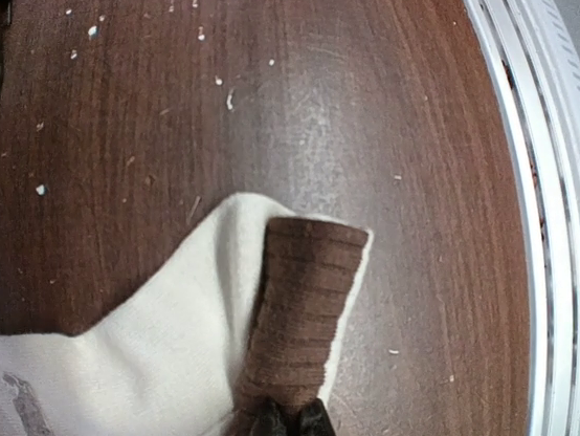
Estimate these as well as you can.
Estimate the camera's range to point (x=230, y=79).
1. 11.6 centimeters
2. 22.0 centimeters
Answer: 1
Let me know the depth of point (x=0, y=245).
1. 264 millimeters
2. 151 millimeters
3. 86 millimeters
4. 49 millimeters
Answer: 3
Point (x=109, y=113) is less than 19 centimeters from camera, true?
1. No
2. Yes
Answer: 2
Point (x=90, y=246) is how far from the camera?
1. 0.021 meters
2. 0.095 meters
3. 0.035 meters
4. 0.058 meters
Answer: 2
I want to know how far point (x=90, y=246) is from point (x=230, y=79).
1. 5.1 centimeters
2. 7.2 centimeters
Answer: 2
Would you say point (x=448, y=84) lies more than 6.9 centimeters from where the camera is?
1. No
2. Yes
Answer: 2
